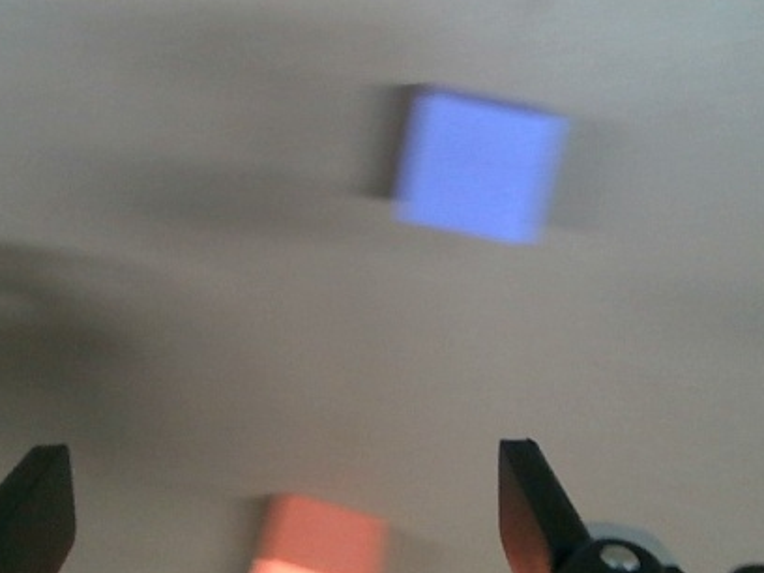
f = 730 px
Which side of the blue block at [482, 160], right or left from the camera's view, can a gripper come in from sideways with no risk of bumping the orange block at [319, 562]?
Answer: right
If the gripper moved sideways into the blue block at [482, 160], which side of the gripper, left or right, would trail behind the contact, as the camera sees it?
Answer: left
